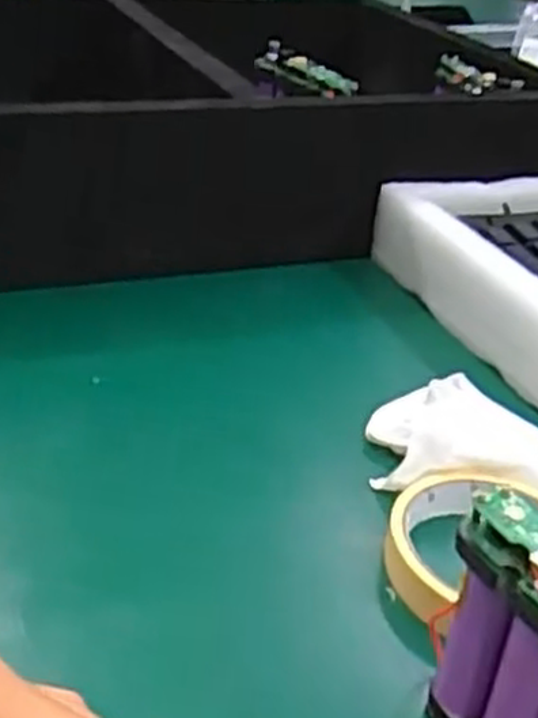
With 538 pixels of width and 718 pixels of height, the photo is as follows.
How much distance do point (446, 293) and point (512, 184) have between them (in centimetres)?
12.7

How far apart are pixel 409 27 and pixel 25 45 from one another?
1.210 ft

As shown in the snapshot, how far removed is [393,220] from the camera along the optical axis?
63.4cm

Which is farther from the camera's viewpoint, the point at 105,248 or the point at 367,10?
the point at 367,10

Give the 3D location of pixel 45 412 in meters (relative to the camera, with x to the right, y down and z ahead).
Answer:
(-0.119, 0.028, 0.497)

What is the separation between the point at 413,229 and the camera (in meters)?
0.612

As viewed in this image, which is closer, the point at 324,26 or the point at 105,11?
the point at 105,11

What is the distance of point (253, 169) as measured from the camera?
2.000 feet

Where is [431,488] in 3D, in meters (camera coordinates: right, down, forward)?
(0.071, 0.056, 0.438)

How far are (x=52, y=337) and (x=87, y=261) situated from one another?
0.242ft

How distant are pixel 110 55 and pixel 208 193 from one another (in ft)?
0.668

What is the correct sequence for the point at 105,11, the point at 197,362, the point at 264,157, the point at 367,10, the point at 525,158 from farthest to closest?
the point at 367,10, the point at 105,11, the point at 525,158, the point at 264,157, the point at 197,362

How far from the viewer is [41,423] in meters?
0.494

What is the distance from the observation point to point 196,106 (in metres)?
0.564

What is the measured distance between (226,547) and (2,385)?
152mm

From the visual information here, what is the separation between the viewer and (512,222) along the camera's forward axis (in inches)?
25.07

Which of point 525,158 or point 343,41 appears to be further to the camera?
point 343,41

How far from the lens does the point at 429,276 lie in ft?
2.004

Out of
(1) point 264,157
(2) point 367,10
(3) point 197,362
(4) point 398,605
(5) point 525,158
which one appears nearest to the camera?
(4) point 398,605

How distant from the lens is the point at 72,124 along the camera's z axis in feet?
1.743

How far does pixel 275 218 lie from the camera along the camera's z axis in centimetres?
63.3

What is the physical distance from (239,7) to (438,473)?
24.21 inches

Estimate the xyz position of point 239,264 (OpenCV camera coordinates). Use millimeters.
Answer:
(-20, -65, 639)
